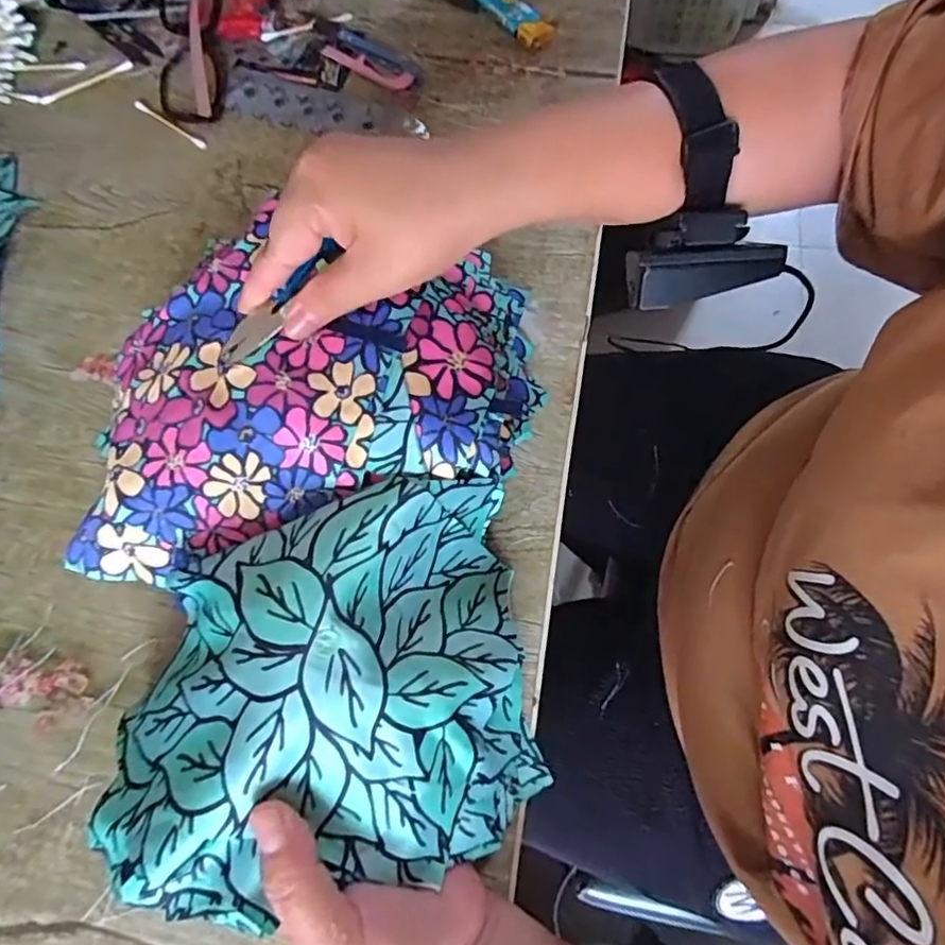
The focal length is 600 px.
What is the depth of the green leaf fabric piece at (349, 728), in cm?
26.7
